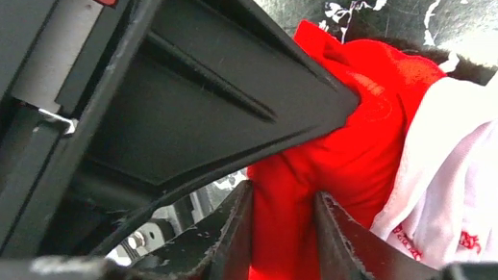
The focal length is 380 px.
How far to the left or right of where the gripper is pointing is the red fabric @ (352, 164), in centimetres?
right: 2
